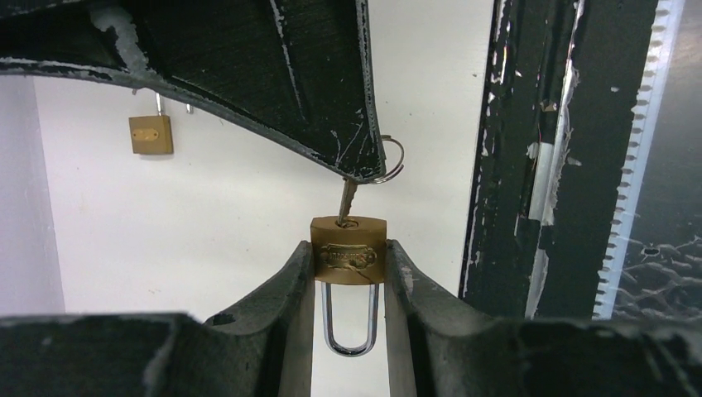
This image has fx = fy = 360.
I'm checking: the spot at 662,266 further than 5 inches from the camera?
yep

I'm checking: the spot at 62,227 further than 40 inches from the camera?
nope

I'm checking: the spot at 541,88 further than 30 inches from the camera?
nope

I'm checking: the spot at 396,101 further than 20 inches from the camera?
nope

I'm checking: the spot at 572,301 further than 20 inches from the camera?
nope

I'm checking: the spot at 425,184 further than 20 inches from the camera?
nope

